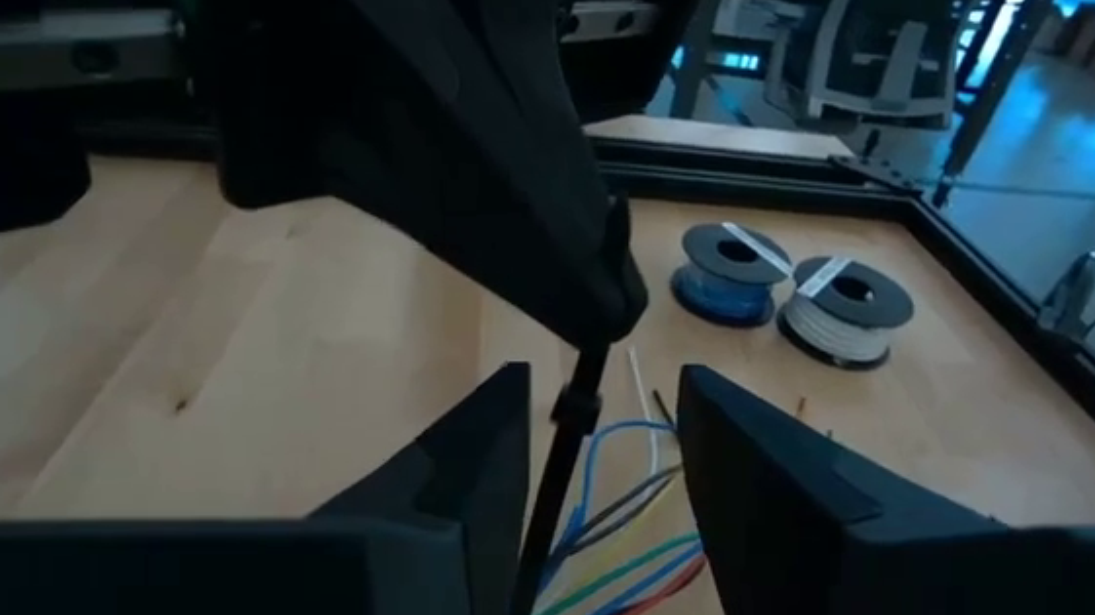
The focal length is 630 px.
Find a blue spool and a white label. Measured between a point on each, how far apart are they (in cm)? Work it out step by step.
Blue spool: at (723, 284), depth ≈ 37.5 cm
White label: at (736, 231), depth ≈ 40.7 cm
Difference across the image ≈ 3.9 cm
Depth difference = 40.7 − 37.5 = 3.2 cm
Distance = √(difference across the image² + depth difference²) = √(3.9² + 3.2²) = 5.0 cm
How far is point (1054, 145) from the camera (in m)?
3.317
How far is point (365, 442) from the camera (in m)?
0.279
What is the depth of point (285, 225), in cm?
41.0
